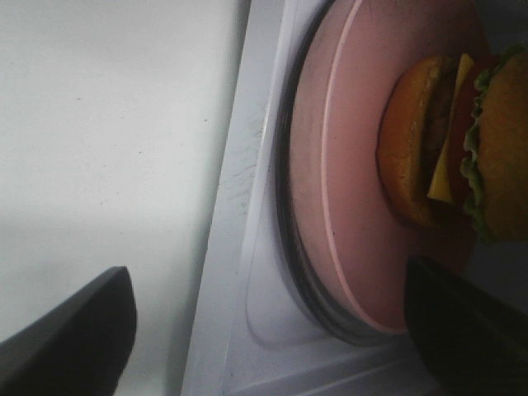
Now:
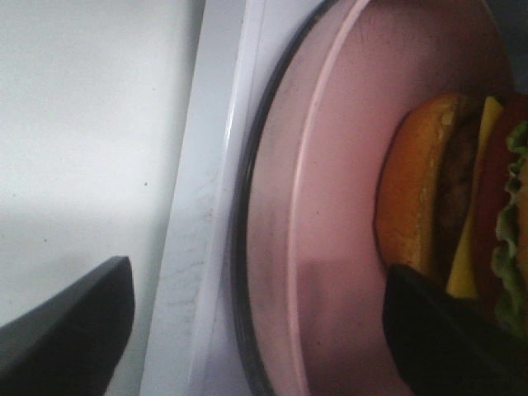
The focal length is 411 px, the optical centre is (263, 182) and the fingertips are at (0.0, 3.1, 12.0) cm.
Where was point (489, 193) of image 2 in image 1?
[461, 119]
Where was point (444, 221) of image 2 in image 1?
[429, 146]
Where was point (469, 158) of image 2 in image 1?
[448, 99]
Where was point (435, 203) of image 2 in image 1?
[422, 133]
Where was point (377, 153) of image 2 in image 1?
[380, 101]
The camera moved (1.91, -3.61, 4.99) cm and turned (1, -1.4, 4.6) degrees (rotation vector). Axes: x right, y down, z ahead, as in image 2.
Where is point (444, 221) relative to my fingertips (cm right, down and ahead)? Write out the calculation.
Match in image 1: (429, 146)
Lens distortion: small
Without the rotation = (429, 146) rotated by (-1, 1.4, -4.6) degrees = (437, 139)
Disparity in y = 139 - 221 = -82 px
Pixels from centre = 139 - 182 = -43 px
Depth = (focal length * move down - pixels from centre * move ahead) / disparity = (411 * (-3.61) - (-43) * 4.99) / (-82) = (-1483.71 - (-214.57)) / (-82) = -1269.14 / (-82) = 15.5 cm
Right of the camera = (x - centre x) * depth / focal length = (444 - 263) * 15.5 / 411 = 6.8 cm
Down from the camera = (y - centre y) * depth / focal length = (221 - 182) * 15.5 / 411 = 1.5 cm
From the fingertips = (right, down, depth) - fingertips = (6.8, 1.5, 15.5) - (0.0, 3.1, 12.0) = (6.8, -1.6, 3.5) cm
Between the fingers? no
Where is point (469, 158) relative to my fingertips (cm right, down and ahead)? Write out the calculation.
Match in image 1: (448, 99)
Lens distortion: small
Without the rotation = (448, 99) rotated by (-1, 1.4, -4.6) degrees = (452, 90)
Disparity in y = 90 - 158 = -68 px
Pixels from centre = 90 - 182 = -92 px
Depth = (focal length * move down - pixels from centre * move ahead) / disparity = (411 * (-3.61) - (-92) * 4.99) / (-68) = (-1483.71 - (-459.08)) / (-68) = -1024.63 / (-68) = 15.1 cm
Right of the camera = (x - centre x) * depth / focal length = (469 - 263) * 15.1 / 411 = 7.6 cm
Down from the camera = (y - centre y) * depth / focal length = (158 - 182) * 15.1 / 411 = -0.9 cm
From the fingertips = (right, down, depth) - fingertips = (7.6, -0.9, 15.1) - (0.0, 3.1, 12.0) = (7.6, -4.0, 3.1) cm
Between the fingers? no
